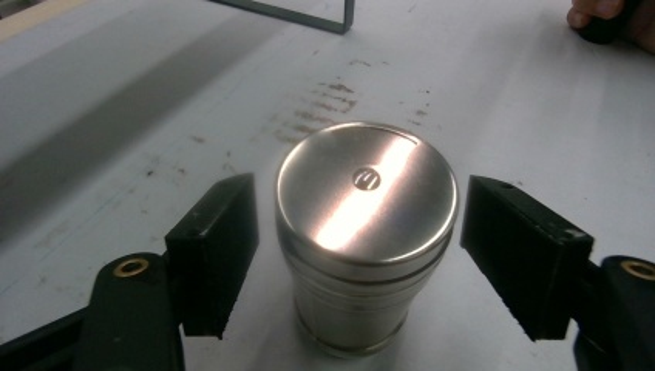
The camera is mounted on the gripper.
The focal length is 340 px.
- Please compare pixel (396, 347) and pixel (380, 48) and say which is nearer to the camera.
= pixel (396, 347)
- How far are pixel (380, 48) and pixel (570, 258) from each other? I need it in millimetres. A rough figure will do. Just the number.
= 218
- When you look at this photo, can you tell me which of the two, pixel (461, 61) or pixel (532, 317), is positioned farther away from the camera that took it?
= pixel (461, 61)
